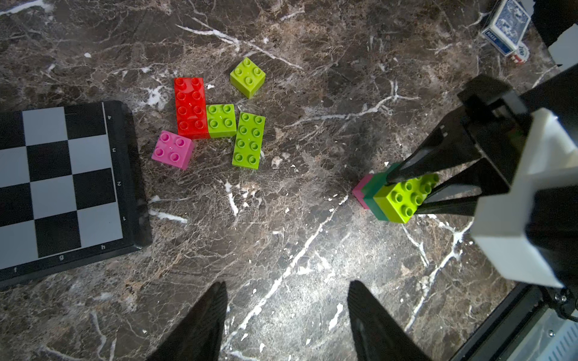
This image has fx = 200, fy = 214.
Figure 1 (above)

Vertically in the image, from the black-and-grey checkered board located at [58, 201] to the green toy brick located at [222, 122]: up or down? Up.
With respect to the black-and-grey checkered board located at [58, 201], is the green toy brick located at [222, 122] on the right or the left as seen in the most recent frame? Right.
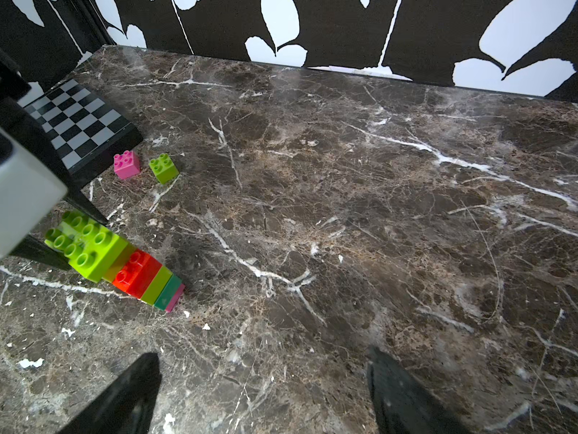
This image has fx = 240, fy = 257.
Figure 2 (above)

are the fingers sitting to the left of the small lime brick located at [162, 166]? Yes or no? No.
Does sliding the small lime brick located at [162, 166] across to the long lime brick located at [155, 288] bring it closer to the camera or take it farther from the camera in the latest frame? Closer.
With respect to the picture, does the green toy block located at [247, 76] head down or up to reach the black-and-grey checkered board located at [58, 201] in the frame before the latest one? Down.
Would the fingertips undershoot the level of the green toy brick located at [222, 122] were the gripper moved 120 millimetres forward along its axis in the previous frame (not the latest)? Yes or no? Yes.
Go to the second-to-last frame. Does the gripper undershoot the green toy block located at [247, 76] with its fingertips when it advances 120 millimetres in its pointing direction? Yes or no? Yes.
